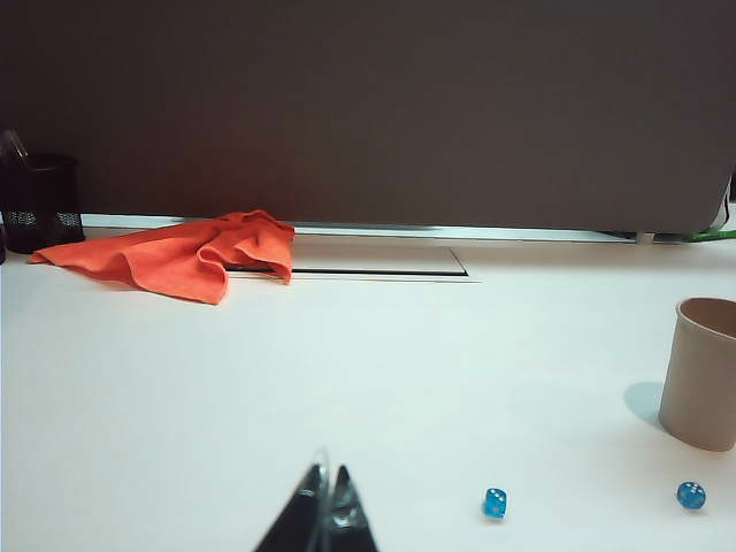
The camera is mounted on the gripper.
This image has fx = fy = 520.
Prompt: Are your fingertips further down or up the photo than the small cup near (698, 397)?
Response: Down.

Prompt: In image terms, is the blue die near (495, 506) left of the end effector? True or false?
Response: False.

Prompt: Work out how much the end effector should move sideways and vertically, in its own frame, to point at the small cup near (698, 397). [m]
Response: Right: 0.232 m, down: 0.173 m.

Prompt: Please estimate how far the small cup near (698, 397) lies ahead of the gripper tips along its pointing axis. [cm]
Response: 21.9 cm.

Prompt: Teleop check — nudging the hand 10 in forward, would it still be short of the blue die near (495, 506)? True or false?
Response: False.

